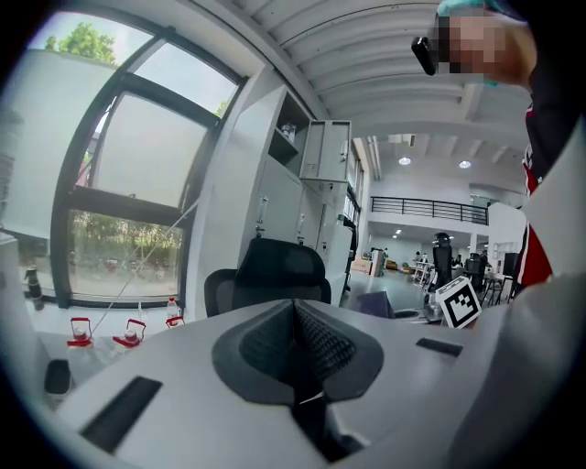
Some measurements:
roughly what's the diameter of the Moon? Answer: About 3,474 km
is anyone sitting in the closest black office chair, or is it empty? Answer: The closest black office chair is empty.
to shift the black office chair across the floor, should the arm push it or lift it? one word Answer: Push
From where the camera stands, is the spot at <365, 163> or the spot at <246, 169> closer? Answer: spot at <246, 169>
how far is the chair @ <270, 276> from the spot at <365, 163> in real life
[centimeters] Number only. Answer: 654.5
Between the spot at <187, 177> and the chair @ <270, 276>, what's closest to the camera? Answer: chair @ <270, 276>
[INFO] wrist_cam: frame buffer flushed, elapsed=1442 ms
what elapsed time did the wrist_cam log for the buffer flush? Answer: The log gives an elapsed time of 1442 ms.
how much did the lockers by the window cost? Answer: I can't tell what the lockers cost from a photo.
